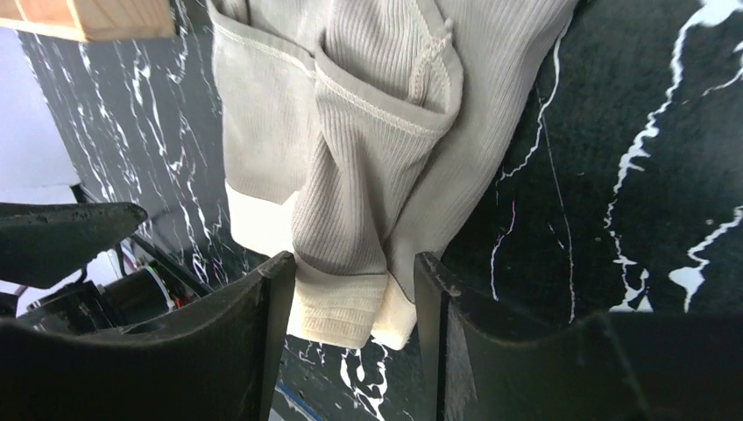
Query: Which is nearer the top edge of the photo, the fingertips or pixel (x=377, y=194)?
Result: Pixel (x=377, y=194) is closer to the top edge than the fingertips.
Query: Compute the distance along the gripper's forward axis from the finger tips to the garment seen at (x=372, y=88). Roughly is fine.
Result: 1 inch.
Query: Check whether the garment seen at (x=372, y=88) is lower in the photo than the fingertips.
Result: No.
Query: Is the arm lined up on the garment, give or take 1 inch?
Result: No.
